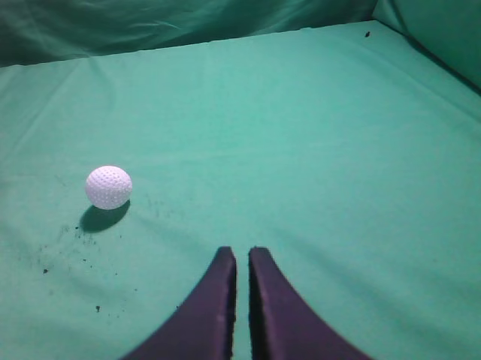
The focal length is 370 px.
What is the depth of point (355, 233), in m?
0.287
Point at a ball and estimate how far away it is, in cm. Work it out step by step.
Location: (109, 187)
Edge pixels: (85, 189), (131, 189)
Apparent size = 131 − 85 = 46 px
Physical size ≈ 3.9 cm
Depth = focal length × physical size ÷ apparent size = 370 × 3.9 ÷ 46 = 31.4 cm
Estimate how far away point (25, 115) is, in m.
0.522
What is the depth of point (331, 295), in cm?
25.1
